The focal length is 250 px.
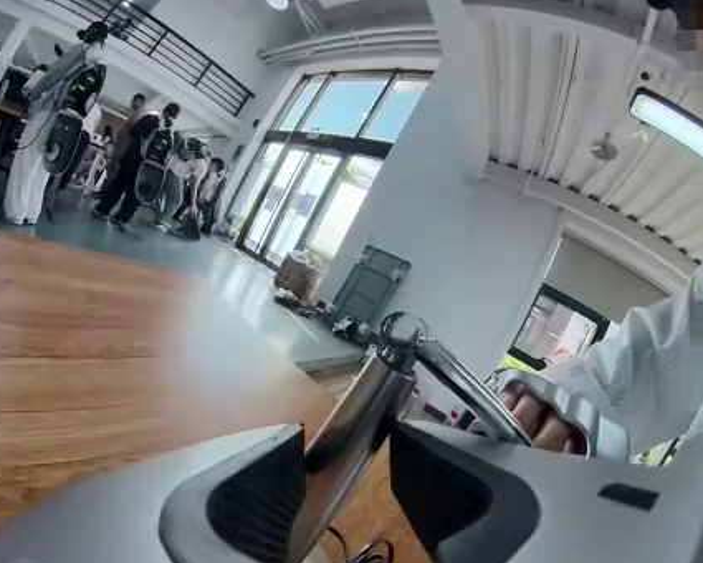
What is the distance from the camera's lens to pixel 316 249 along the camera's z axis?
160.24 inches

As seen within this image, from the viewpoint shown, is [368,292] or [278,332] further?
[368,292]

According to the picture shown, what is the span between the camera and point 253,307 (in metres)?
2.32

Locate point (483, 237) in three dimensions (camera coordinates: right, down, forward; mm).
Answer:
(1491, -513, 2650)

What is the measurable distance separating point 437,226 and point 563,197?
1458mm

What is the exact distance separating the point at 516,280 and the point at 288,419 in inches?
109.98

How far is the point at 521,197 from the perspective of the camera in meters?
2.52

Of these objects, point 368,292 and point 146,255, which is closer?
point 146,255

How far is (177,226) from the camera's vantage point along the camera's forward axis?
340.6 cm

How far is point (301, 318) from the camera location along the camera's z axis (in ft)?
8.81

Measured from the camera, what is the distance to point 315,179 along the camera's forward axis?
4415 mm

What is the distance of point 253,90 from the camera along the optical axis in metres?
5.43

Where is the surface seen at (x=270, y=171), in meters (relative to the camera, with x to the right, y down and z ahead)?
(-1.671, -2.325, 4.915)

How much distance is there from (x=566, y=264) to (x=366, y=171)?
3.13 m

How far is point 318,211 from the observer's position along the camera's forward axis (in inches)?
164.09

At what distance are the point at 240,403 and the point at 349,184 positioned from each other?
13.540 feet

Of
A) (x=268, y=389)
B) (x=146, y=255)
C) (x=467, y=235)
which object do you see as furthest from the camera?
(x=467, y=235)

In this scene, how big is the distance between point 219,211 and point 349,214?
300.7 cm

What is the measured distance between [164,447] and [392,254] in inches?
118.10

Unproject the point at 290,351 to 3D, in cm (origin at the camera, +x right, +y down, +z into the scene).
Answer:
(-45.2, 51.7, 175.9)

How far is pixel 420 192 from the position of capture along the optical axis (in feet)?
10.04

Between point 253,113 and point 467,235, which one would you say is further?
point 253,113

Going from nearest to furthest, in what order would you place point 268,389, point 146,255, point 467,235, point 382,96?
point 268,389 < point 146,255 < point 467,235 < point 382,96
